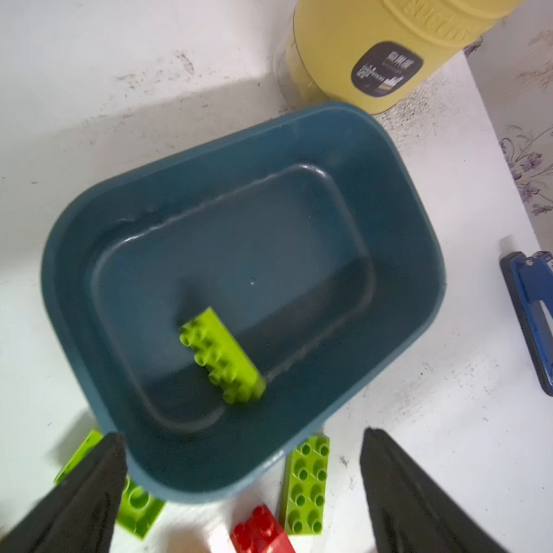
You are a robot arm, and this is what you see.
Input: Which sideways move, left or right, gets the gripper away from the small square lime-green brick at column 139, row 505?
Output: Right.
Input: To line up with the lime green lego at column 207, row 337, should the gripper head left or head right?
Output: Left.
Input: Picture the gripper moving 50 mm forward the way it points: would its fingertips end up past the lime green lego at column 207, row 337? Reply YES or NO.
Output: NO.
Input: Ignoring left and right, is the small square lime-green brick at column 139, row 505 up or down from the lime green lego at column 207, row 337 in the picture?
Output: Down.
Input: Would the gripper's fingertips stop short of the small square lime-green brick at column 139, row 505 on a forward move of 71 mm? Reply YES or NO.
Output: NO.
